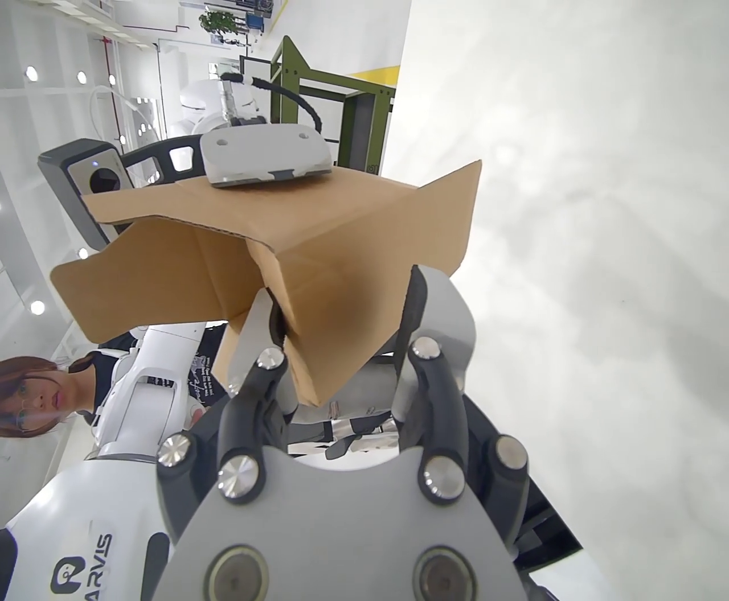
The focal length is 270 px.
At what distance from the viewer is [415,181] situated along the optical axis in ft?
1.71

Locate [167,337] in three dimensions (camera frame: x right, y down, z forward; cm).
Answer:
(-35.6, 9.0, 52.0)

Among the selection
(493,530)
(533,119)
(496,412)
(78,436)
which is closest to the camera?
(493,530)

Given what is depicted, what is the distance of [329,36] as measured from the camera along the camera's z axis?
7.637 feet

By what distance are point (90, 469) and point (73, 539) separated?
0.323 feet

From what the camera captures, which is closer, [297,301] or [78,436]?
[297,301]

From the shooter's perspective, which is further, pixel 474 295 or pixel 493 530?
pixel 474 295

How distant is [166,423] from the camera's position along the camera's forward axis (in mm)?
439

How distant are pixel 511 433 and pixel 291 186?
1.399 feet

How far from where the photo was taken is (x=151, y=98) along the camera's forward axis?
5035 millimetres

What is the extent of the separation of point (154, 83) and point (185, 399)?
7.00 meters

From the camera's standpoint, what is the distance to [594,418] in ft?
0.87

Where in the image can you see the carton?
(342,227)

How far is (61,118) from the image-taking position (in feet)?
12.99

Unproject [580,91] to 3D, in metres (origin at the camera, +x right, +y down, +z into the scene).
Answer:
(0.223, -0.194, 0.241)

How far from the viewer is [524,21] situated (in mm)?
277

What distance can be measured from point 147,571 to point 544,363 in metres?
0.48

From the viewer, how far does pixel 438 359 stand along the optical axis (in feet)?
0.26
